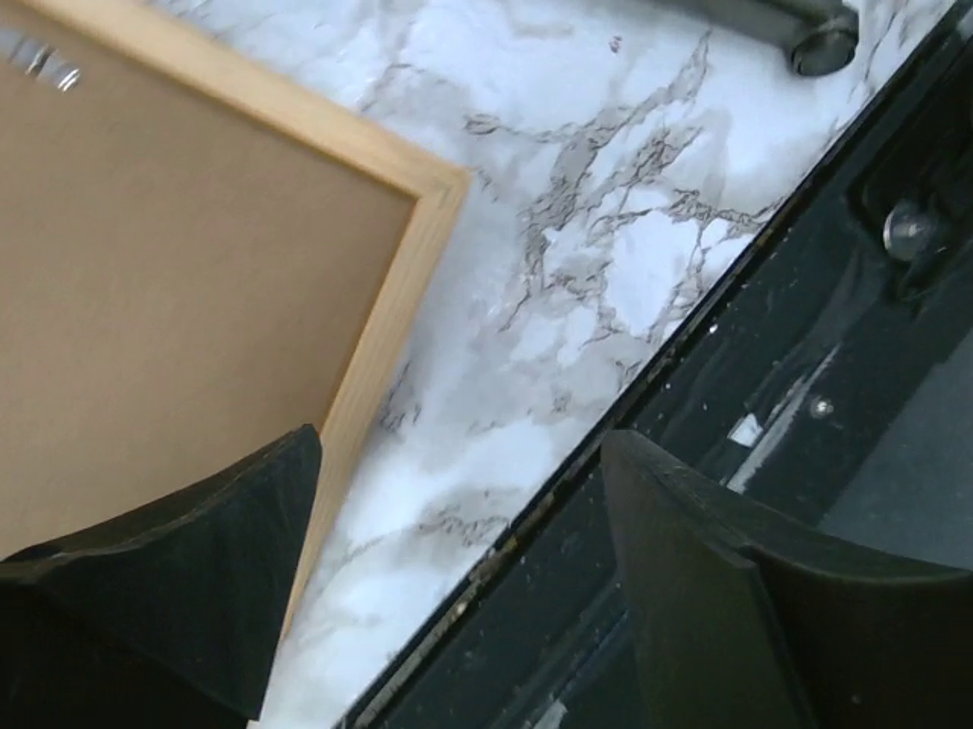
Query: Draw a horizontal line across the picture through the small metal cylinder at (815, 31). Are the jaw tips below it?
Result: Yes.
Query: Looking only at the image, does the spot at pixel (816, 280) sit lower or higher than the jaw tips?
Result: Higher.
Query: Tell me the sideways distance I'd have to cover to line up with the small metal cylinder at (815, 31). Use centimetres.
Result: 14.4 centimeters right.
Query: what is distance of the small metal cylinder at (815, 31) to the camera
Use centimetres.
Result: 24.9 centimeters.
